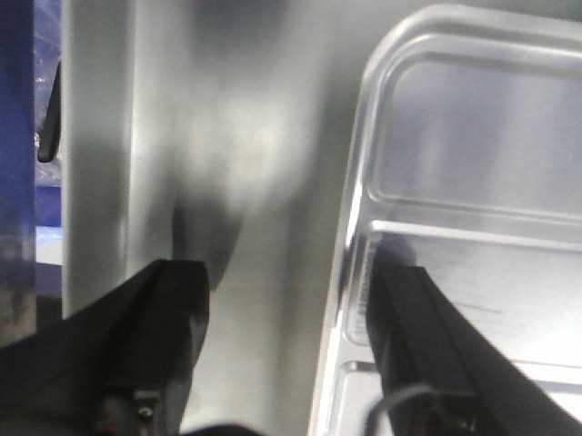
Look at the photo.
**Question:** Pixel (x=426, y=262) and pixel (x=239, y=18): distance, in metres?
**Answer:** 0.083 metres

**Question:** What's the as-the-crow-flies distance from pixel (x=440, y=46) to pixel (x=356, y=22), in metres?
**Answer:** 0.022 metres

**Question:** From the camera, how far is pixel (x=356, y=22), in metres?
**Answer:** 0.115 metres

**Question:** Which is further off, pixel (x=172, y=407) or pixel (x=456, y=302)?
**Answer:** pixel (x=456, y=302)

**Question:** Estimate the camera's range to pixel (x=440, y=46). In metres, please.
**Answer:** 0.113 metres

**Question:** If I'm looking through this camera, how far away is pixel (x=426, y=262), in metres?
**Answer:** 0.127 metres

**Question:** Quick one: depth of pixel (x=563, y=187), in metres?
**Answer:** 0.121 metres

